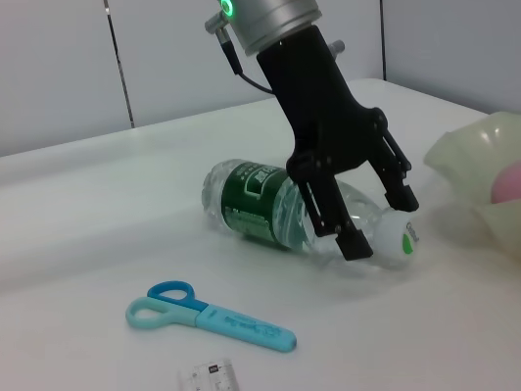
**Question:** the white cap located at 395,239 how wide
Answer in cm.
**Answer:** About 2.7 centimeters, judging by the image.

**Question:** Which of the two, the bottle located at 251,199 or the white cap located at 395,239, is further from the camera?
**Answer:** The bottle lies farther out.

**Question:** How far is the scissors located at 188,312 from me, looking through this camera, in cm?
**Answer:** I'd say 38.9 centimeters.

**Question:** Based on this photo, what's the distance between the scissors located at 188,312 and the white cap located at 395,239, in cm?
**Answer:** 14.3 centimeters

